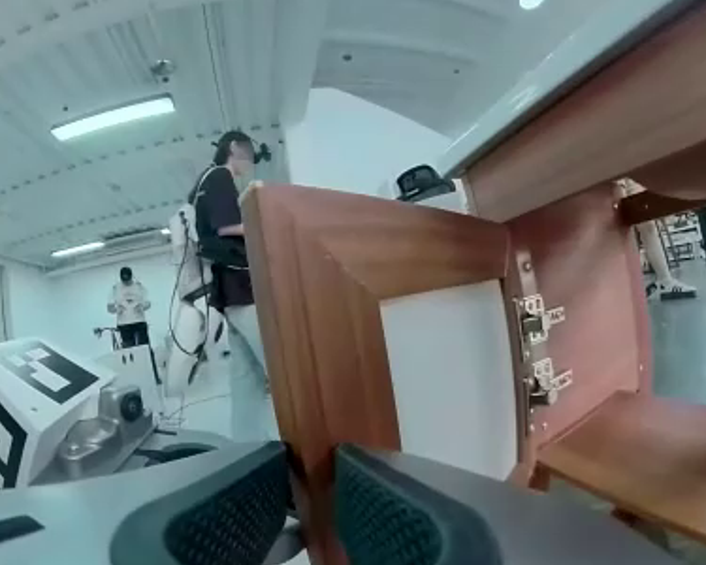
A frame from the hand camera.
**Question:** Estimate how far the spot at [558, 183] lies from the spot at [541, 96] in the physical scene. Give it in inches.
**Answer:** It comes to 2.7 in.

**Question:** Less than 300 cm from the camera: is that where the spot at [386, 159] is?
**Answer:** no

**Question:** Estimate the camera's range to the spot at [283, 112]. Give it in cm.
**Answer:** Looks like 288.5 cm.

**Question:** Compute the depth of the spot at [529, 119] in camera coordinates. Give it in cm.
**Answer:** The depth is 21.4 cm.

